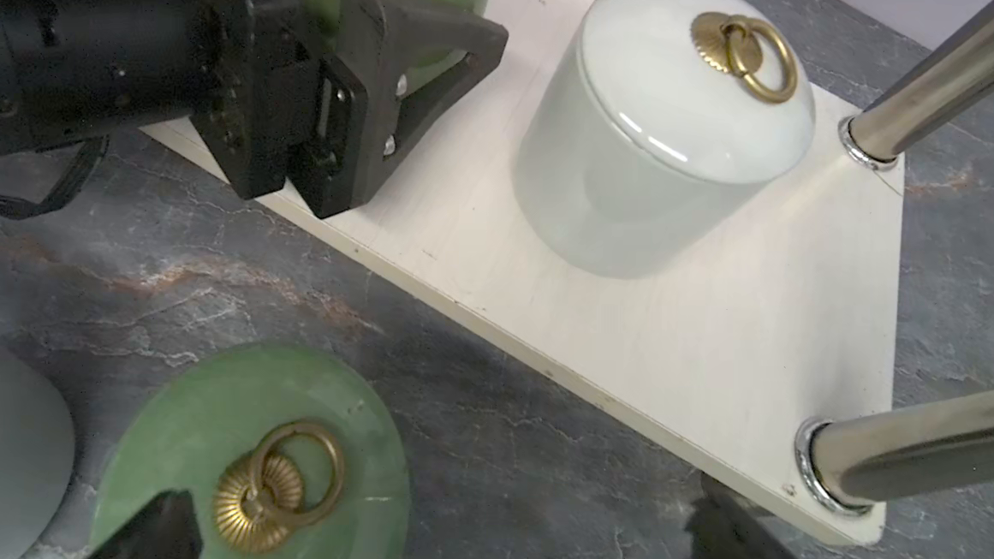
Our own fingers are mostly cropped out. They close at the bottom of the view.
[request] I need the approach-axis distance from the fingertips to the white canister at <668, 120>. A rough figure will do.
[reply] 3 inches.
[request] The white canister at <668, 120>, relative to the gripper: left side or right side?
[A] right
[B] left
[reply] A
